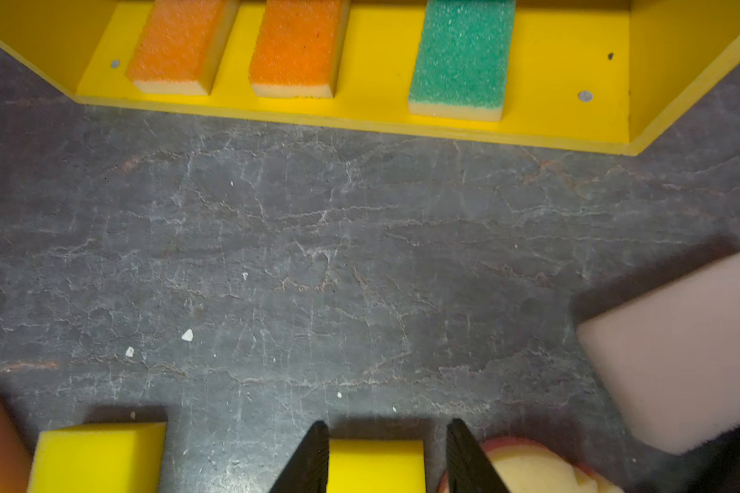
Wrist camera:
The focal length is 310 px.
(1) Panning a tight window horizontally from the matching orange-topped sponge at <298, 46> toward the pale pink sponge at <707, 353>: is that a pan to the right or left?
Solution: Right.
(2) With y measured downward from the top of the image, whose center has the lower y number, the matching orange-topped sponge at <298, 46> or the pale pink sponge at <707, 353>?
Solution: The matching orange-topped sponge.
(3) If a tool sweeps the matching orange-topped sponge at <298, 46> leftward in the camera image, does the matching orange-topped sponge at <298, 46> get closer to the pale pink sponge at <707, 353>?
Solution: No.
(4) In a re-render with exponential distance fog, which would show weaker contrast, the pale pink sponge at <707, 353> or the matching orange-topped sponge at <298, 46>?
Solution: The matching orange-topped sponge.
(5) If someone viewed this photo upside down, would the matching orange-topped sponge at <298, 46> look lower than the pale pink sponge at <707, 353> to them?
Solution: Yes.
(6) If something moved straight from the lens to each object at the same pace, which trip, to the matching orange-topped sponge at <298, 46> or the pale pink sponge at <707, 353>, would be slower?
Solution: The matching orange-topped sponge.
